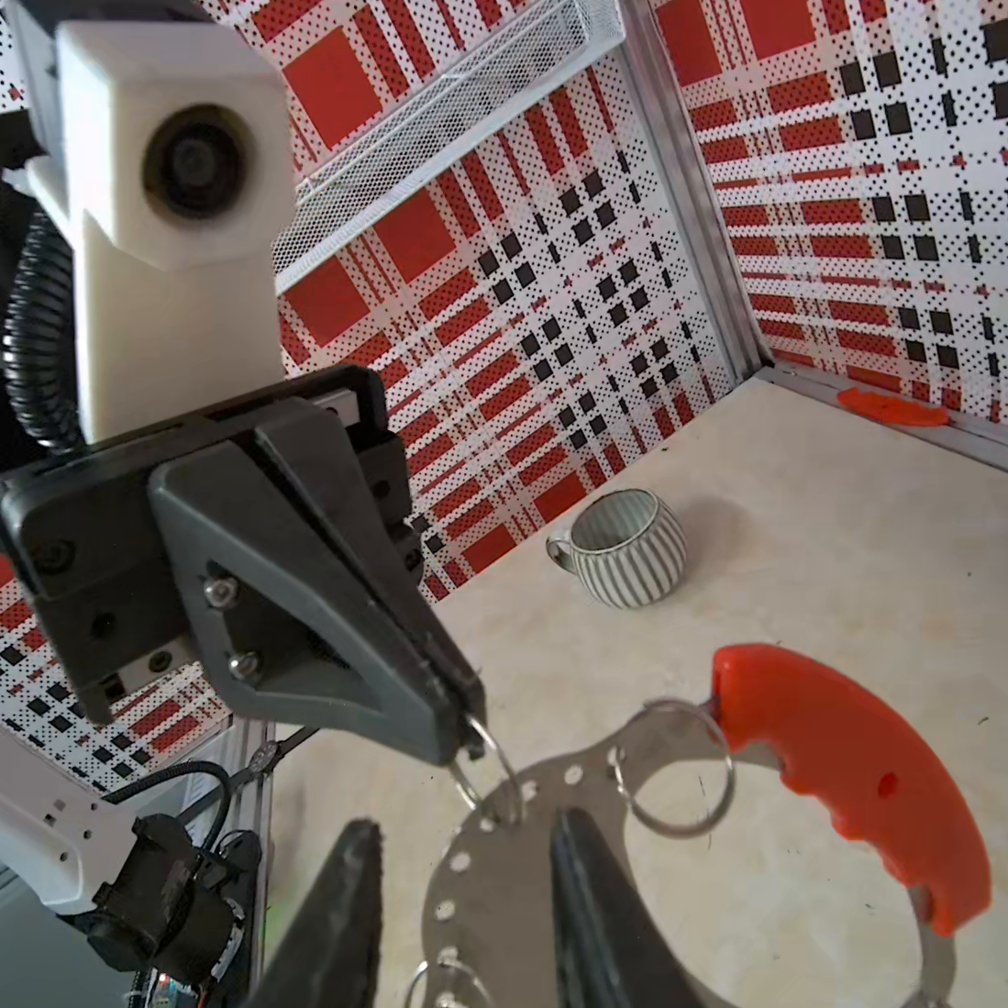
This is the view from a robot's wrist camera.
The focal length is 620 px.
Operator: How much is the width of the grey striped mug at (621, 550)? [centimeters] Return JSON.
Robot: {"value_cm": 9.7}
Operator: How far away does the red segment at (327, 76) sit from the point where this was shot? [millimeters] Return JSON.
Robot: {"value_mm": 586}
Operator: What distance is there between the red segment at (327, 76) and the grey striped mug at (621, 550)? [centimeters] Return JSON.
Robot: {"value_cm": 49.9}
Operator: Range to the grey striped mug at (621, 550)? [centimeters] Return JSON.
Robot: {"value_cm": 52.4}
